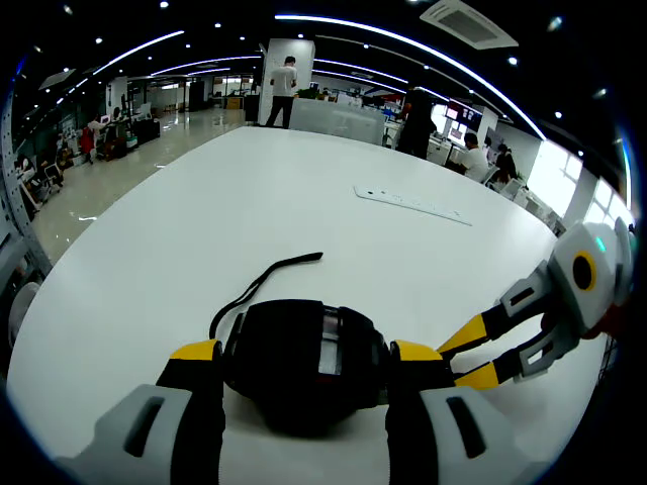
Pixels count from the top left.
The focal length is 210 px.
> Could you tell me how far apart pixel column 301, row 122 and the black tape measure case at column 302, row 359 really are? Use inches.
41.7 inches
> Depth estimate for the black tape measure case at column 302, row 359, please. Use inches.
3.1 inches
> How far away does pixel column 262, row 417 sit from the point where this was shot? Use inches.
4.5 inches
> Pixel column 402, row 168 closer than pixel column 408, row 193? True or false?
false
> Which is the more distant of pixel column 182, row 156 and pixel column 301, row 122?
pixel column 301, row 122
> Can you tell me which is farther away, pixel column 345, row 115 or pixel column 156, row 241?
pixel column 345, row 115
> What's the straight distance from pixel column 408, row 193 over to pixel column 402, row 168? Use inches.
9.1 inches
